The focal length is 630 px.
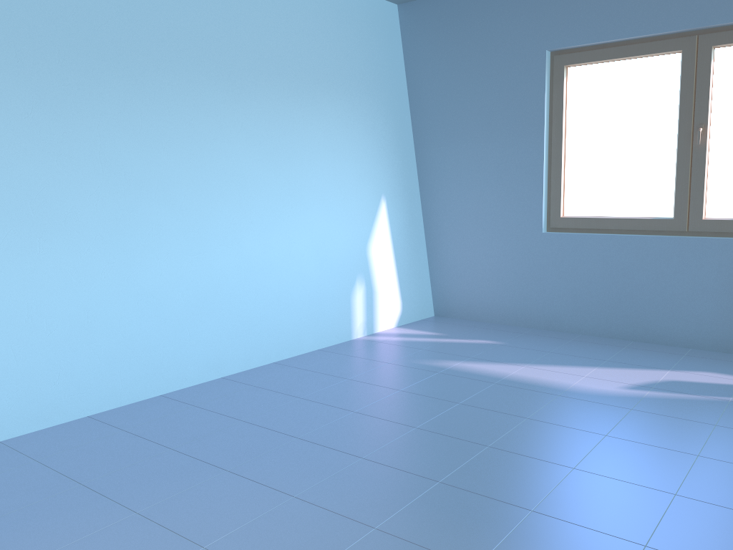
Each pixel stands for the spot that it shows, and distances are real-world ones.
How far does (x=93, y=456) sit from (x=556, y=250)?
327cm

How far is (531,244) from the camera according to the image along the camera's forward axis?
463cm

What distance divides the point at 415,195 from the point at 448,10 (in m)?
1.42

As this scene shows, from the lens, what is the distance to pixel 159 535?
198cm

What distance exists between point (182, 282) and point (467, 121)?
2567mm

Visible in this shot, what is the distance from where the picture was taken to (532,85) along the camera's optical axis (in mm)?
4488

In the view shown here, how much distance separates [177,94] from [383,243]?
191 centimetres

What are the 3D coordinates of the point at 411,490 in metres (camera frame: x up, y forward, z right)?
(-0.76, 2.24, 0.16)

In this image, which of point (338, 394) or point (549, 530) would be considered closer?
point (549, 530)

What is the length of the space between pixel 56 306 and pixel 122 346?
0.39 meters

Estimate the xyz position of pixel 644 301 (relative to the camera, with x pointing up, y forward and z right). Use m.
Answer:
(-0.17, 4.20, 1.84)

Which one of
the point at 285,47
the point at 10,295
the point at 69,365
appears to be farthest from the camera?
the point at 285,47

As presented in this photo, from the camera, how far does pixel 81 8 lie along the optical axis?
2979 millimetres

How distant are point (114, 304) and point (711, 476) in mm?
2676

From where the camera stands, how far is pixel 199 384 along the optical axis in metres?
3.50

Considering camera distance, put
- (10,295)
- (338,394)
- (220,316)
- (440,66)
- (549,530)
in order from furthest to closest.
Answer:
(440,66), (220,316), (338,394), (10,295), (549,530)

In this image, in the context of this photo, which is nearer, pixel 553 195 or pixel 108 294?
pixel 108 294

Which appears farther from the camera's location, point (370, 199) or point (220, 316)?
point (370, 199)

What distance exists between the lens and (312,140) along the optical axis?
4.19 meters

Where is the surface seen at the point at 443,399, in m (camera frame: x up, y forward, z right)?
(-0.63, 3.18, 0.39)

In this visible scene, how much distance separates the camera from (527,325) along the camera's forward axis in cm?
473

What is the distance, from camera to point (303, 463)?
2476 mm

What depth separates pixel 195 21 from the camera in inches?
138
